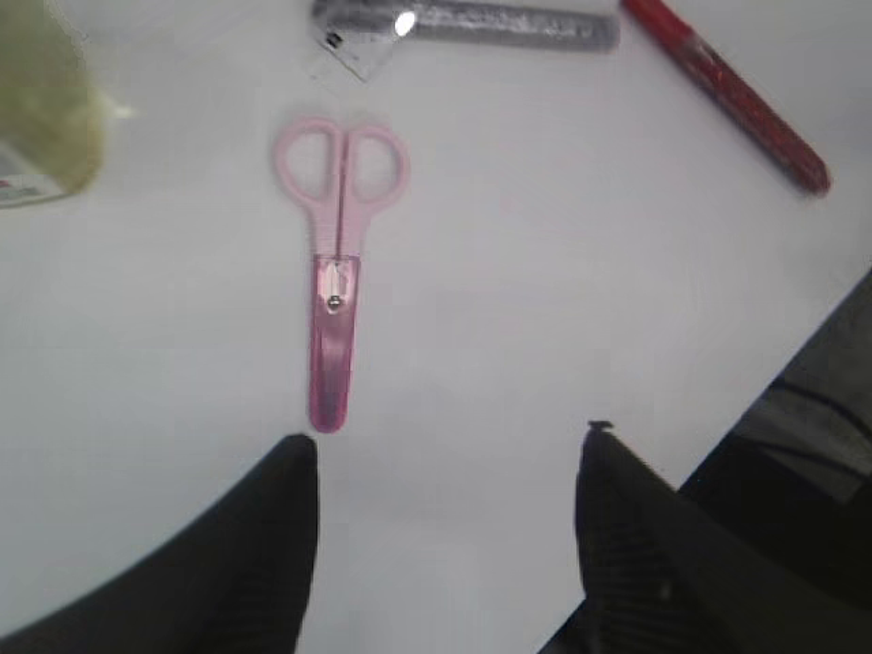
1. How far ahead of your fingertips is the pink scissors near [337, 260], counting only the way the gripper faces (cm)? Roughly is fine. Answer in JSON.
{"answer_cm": 15}
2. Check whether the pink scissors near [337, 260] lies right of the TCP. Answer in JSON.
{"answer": false}
